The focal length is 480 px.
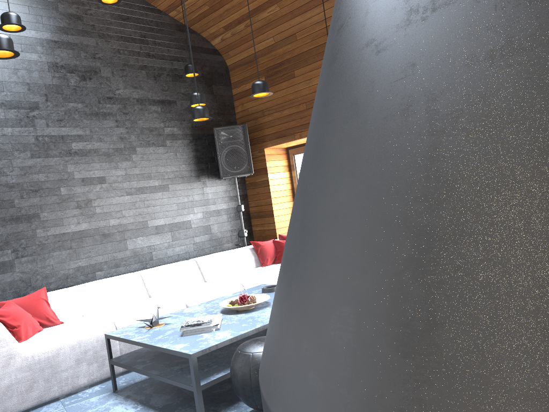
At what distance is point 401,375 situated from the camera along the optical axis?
47 centimetres

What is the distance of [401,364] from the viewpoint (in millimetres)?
478

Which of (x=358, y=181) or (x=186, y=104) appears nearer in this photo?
(x=358, y=181)

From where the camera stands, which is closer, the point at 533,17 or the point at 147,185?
the point at 533,17

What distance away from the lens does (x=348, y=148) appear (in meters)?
0.62

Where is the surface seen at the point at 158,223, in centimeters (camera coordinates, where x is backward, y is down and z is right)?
(-604, 24, -147)

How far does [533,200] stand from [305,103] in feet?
19.2

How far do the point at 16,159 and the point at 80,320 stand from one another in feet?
6.53

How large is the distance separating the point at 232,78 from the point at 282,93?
42.0 inches

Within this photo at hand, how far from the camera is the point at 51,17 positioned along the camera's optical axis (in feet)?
17.5

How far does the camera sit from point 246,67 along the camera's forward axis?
6.82 m

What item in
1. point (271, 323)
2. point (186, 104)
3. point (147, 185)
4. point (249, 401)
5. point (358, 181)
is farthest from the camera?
point (186, 104)

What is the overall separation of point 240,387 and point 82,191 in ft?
12.1

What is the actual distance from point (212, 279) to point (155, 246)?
43.4 inches

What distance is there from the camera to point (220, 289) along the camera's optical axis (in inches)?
181

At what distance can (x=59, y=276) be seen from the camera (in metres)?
5.15

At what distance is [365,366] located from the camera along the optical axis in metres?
0.51

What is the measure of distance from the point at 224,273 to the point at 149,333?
216cm

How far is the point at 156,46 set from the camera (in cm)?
626

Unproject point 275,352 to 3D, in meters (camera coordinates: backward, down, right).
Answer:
(-0.71, 0.22, 0.00)

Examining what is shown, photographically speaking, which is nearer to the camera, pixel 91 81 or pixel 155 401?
pixel 155 401

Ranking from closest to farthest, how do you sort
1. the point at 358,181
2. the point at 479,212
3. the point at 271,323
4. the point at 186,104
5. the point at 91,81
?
the point at 479,212
the point at 358,181
the point at 271,323
the point at 91,81
the point at 186,104

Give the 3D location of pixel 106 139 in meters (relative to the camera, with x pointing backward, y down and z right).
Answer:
(-5.66, -0.78, -2.00)
